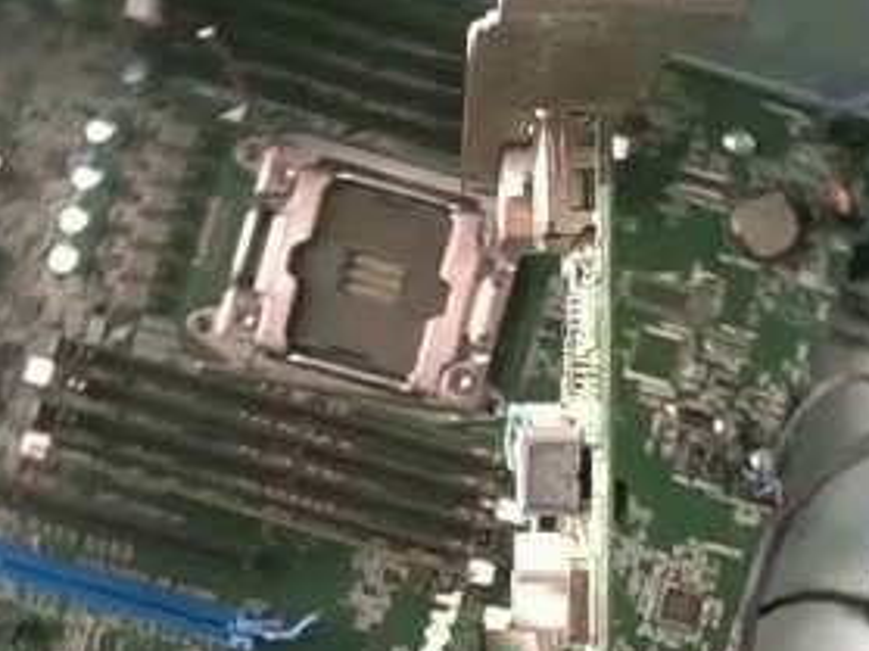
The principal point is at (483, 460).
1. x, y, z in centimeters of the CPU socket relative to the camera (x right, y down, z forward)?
(-3.5, -5.5, 38.2)
